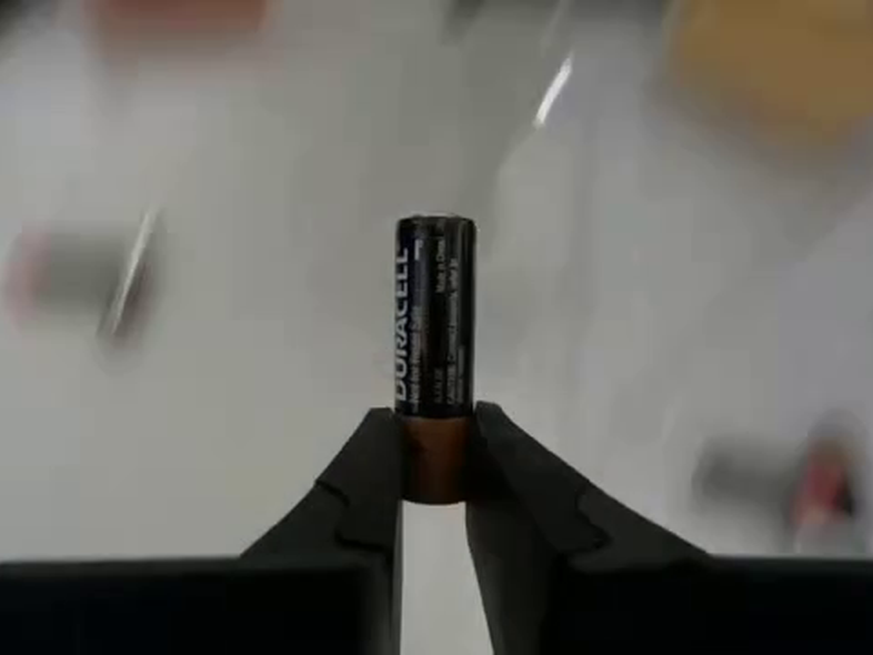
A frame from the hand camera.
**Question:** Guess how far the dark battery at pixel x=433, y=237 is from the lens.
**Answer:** 99 millimetres

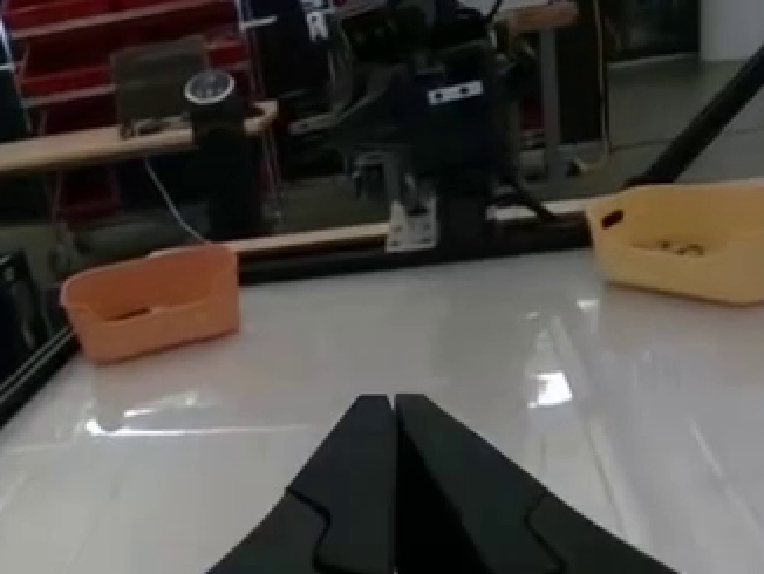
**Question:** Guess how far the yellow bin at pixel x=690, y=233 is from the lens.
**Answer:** 646 millimetres

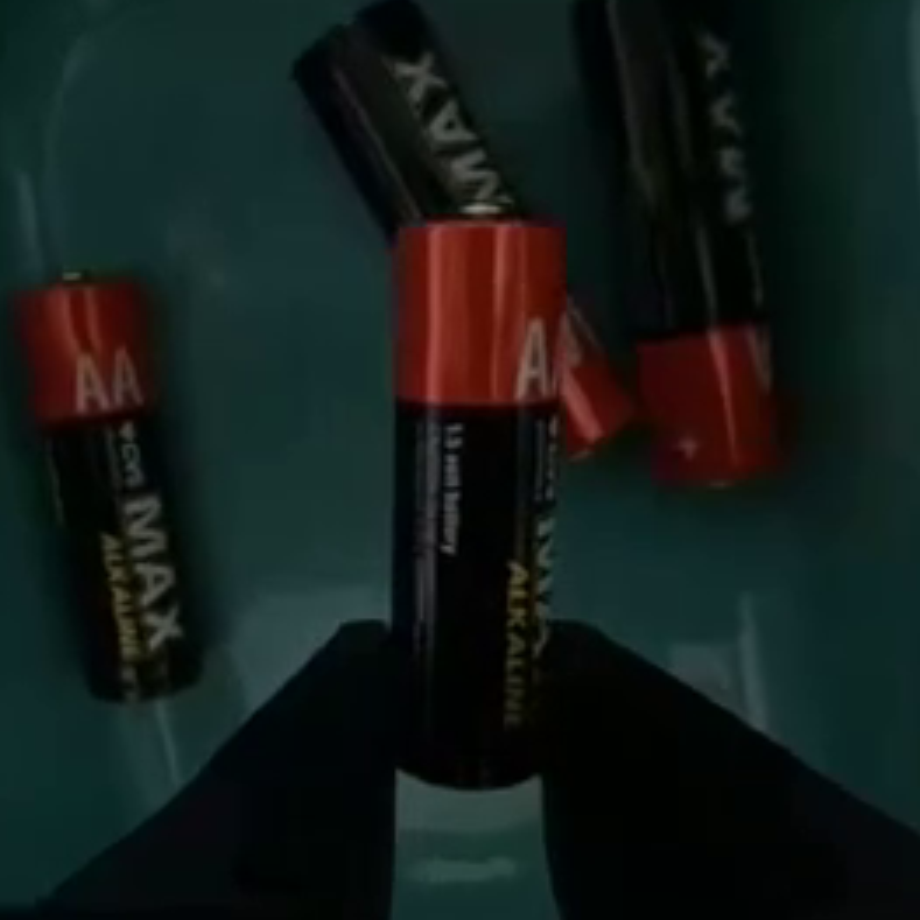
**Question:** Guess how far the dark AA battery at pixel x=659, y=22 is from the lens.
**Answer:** 105 millimetres

